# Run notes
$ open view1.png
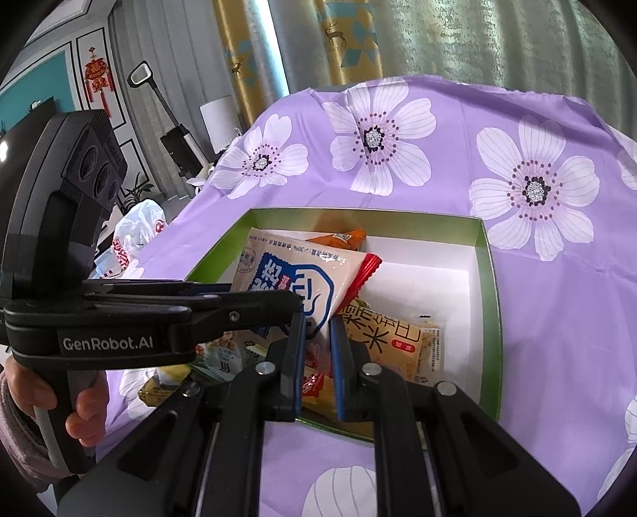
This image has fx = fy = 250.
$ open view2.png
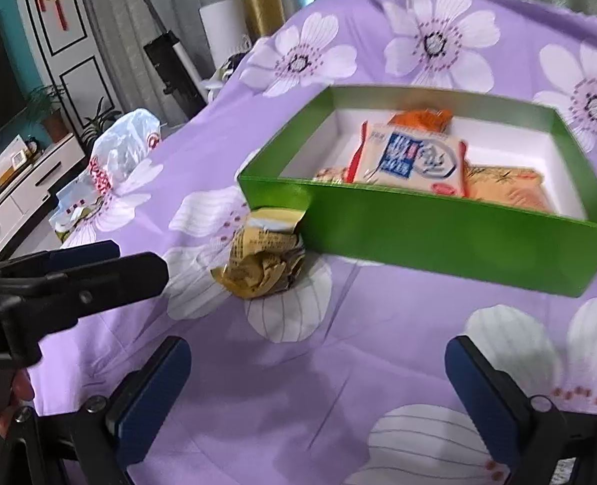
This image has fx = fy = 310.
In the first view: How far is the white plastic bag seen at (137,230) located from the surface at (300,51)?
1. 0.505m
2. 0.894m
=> 2
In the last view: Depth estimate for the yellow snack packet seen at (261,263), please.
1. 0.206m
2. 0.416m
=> 1
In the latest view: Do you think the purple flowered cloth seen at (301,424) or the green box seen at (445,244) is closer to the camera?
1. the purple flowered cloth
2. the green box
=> 1
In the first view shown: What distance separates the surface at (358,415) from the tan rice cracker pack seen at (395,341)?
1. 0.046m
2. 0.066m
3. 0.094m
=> 3
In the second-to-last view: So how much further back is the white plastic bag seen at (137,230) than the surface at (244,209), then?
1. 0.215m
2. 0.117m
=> 1
